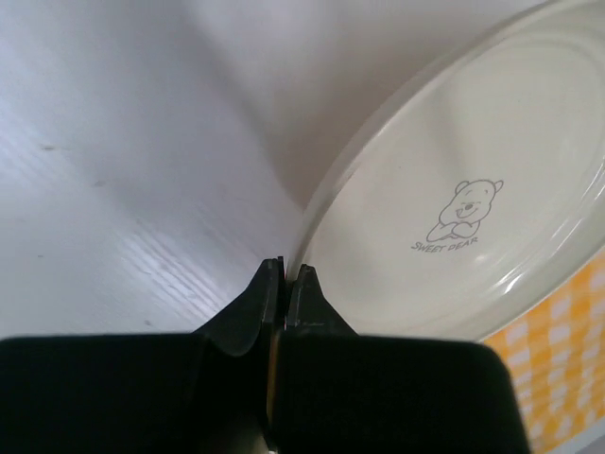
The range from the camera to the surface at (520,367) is 39.8 centimetres.
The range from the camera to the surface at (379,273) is 17.8 centimetres.
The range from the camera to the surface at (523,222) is 19.6 centimetres.
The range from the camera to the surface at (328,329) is 8.3 centimetres.
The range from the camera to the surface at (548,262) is 21.2 centimetres.
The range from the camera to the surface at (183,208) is 18.0 centimetres.
